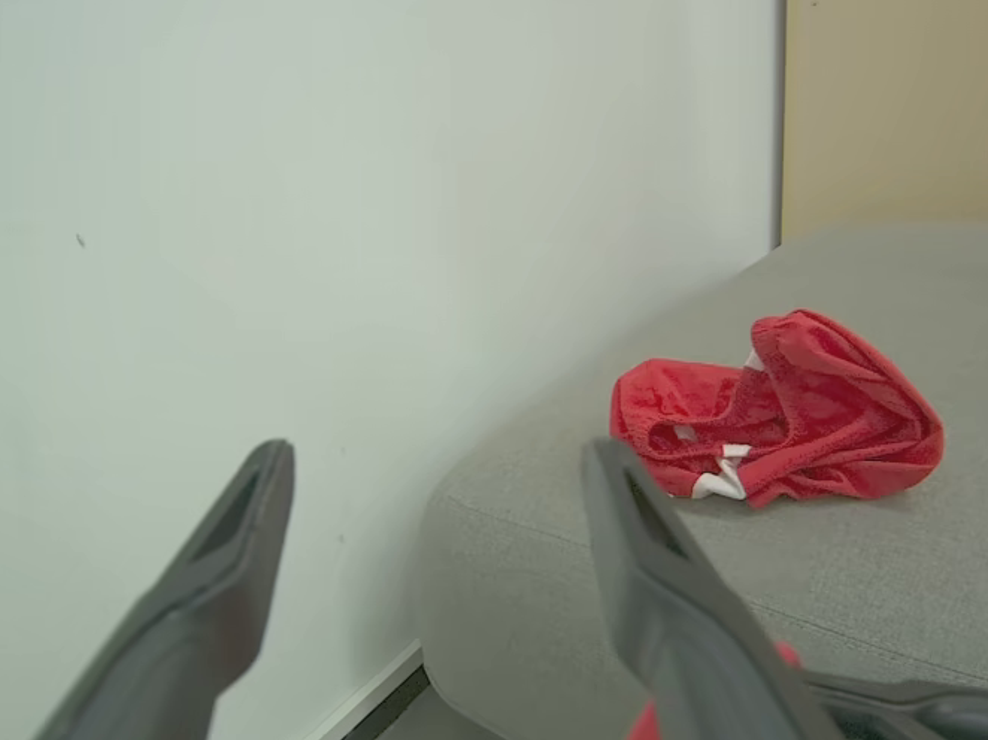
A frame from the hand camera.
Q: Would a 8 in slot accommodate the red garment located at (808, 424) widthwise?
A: yes
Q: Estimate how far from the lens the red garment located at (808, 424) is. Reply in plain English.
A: It's roughly 20.0 in from the lens.
